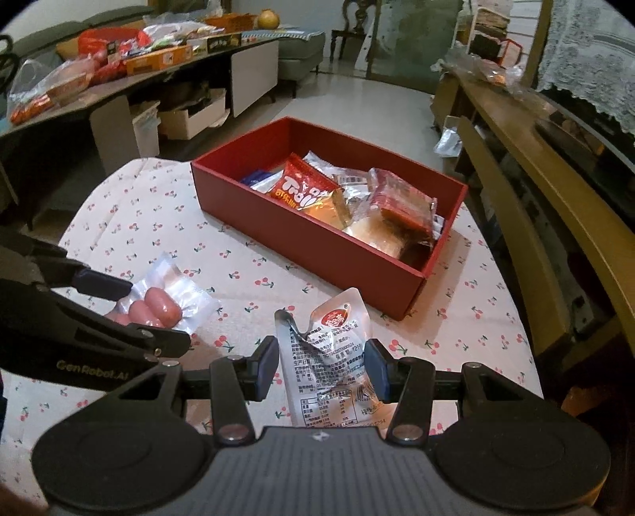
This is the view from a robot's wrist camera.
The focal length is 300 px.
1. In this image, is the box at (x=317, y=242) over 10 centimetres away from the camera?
yep
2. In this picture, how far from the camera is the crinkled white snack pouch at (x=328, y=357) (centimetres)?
14.2 centimetres
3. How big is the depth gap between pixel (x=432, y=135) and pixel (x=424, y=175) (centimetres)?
101.3 centimetres
